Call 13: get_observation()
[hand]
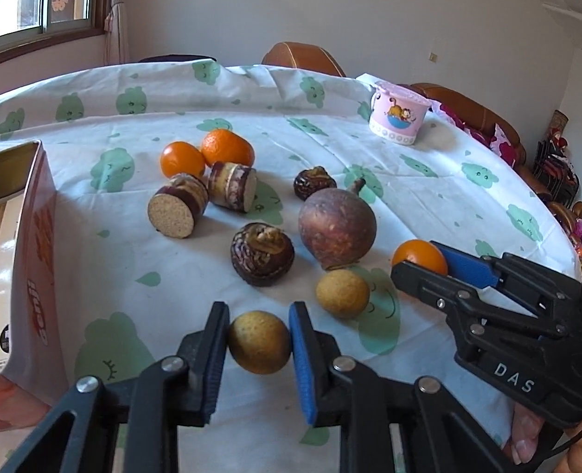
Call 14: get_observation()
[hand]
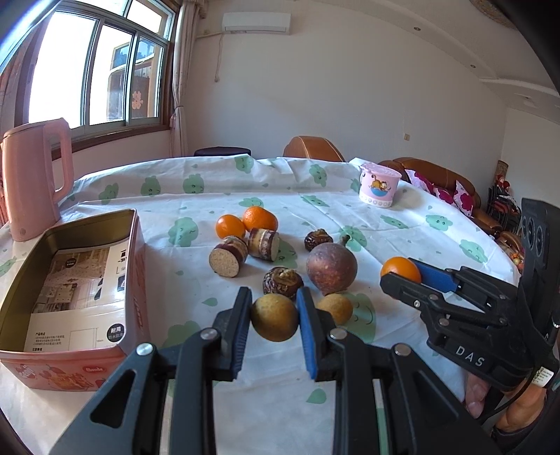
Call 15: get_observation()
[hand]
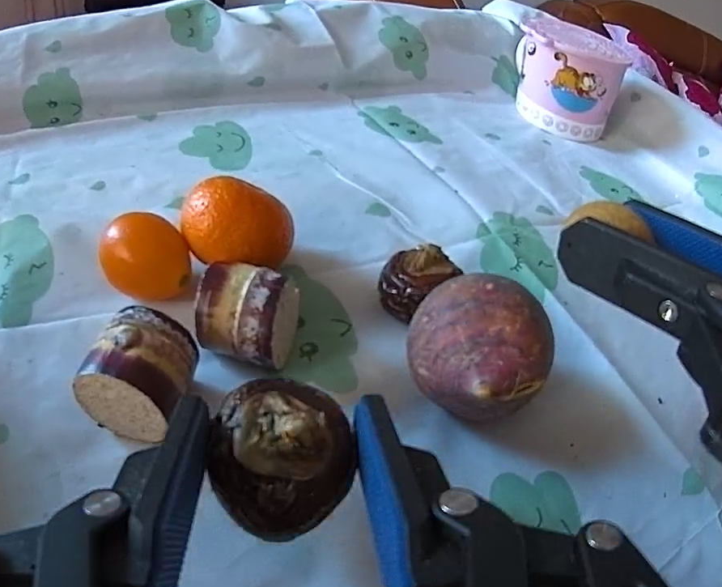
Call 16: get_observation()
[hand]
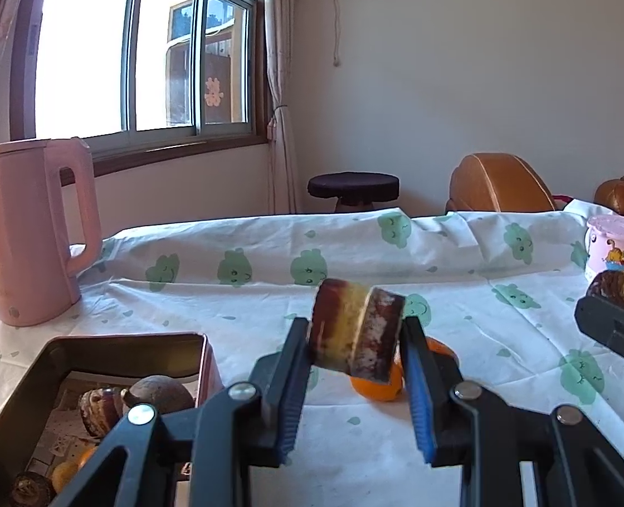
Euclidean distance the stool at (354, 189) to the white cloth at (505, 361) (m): 1.842
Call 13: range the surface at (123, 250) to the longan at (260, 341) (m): 0.109
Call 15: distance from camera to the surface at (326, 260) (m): 0.217
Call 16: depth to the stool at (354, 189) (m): 2.015
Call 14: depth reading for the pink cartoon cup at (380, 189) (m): 0.426
